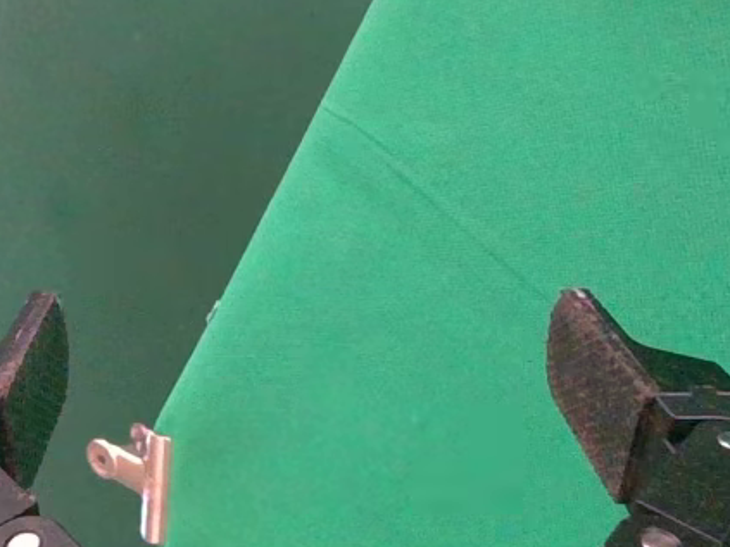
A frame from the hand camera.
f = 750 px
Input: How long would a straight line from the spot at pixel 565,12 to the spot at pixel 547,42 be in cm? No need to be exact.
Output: 1 centimeter
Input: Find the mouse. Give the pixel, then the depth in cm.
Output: Not in the image
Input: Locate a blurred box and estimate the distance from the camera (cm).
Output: Not in the image
